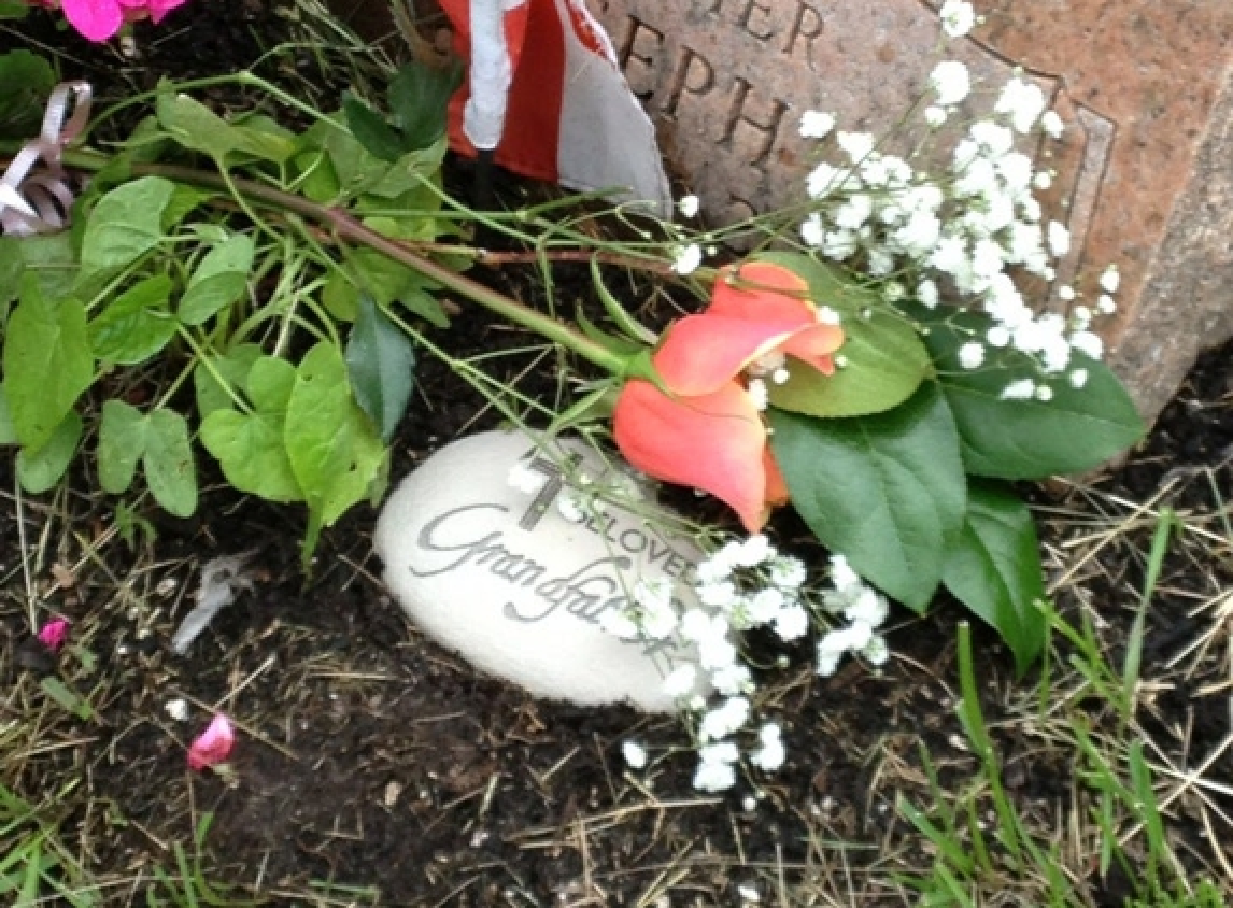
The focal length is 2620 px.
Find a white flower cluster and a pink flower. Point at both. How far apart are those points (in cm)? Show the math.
White flower cluster: pixel (719, 653), depth ≈ 73.4 cm
Pink flower: pixel (721, 388), depth ≈ 74.0 cm
Gap in the image plane ≈ 7.4 cm
Depth gap = 74.0 - 73.4 = 0.6 cm
Straight-line distance = √(gap in the image plane² + depth gap²) = √(7.4² + 0.6²) = 7.4 cm
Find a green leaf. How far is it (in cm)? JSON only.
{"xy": [879, 489], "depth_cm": 76.4}
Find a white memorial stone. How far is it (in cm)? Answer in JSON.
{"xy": [534, 566], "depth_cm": 78.1}
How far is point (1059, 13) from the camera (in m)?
0.775
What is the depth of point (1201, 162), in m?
0.768
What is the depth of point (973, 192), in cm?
76.0
